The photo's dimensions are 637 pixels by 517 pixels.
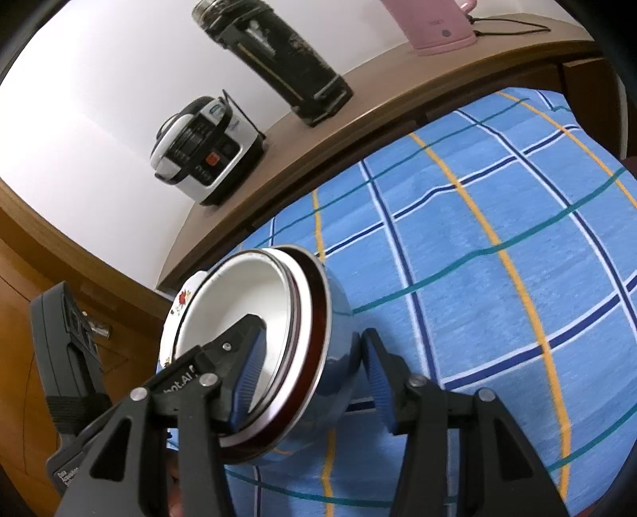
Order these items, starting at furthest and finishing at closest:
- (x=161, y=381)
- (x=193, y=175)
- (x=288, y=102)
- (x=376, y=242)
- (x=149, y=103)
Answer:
(x=149, y=103) → (x=193, y=175) → (x=288, y=102) → (x=376, y=242) → (x=161, y=381)

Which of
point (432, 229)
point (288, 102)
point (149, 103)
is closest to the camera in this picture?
point (432, 229)

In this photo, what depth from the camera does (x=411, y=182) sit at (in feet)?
0.73

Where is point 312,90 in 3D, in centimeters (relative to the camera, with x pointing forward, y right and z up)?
(31.2, 0.2, 29.2)

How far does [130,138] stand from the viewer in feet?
1.91

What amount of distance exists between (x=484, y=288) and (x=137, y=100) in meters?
0.95

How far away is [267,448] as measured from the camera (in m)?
0.07

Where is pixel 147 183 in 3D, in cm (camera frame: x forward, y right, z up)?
(66.1, -56.1, 30.6)

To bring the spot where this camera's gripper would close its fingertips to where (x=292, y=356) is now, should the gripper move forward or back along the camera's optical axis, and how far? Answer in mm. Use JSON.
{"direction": "back", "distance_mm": 41}

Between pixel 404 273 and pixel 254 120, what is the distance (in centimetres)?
67.3

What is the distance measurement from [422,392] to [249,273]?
0.394 feet

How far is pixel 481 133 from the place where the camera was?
18.5 cm

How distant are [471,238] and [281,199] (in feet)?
1.00

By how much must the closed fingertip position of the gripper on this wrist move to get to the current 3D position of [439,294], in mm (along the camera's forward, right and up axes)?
(27, 91, 20)

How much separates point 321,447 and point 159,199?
84.3 centimetres

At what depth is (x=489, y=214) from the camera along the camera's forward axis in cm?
15.3

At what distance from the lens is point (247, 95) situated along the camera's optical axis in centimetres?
55.0

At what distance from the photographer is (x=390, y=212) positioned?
225 mm

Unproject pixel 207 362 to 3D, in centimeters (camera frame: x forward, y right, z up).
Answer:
(10.5, -5.0, -4.4)

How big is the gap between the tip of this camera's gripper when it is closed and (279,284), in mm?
38

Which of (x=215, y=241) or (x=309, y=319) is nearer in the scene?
(x=309, y=319)

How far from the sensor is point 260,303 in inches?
6.29

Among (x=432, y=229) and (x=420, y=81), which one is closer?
(x=432, y=229)

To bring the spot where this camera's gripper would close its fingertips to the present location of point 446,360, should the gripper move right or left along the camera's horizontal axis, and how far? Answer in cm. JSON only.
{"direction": "right", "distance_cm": 8.5}

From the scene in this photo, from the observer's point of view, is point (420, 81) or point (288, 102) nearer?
point (420, 81)

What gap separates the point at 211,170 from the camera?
0.41 m

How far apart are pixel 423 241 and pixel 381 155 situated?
15.8cm
